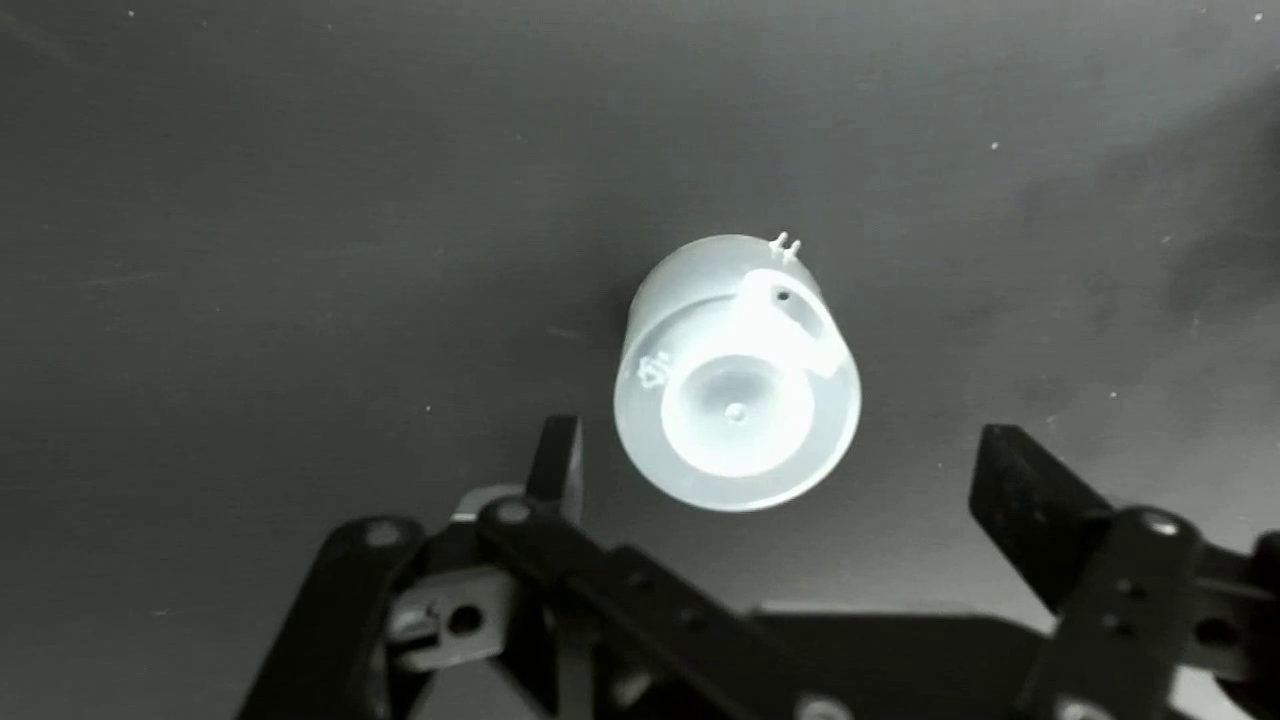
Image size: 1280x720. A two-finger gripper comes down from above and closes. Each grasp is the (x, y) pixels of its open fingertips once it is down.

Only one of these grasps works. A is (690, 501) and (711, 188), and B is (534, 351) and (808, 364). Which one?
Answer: A

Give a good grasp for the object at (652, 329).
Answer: [[585, 384], [879, 338]]

